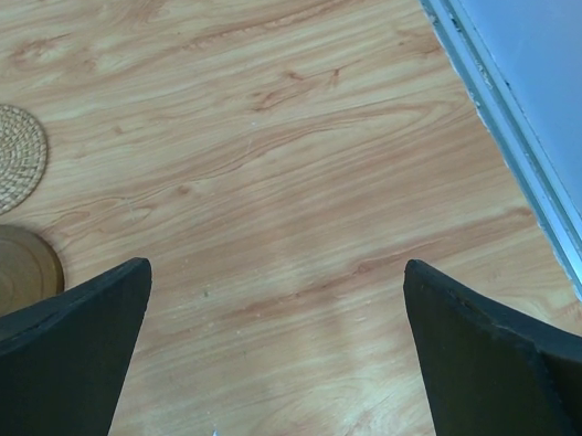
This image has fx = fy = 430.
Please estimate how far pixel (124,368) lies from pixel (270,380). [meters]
0.204m or so.

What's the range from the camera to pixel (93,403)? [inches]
Pixel (93,403) sits about 4.3in away.

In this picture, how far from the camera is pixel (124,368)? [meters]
Estimated at 0.129m.

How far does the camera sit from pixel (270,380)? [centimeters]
Its depth is about 31.6cm.

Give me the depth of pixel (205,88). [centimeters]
That's 38.3cm.

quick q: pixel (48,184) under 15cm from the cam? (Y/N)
N

